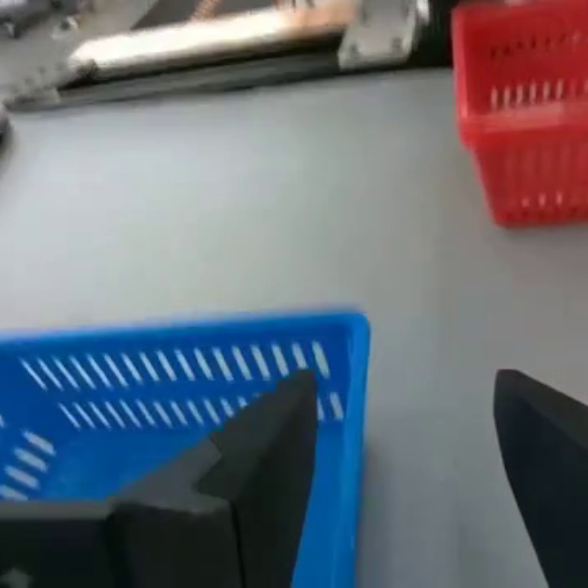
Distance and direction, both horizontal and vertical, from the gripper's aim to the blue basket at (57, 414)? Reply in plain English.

That's 12.9 cm left and 5.7 cm down.

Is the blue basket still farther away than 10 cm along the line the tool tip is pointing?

No

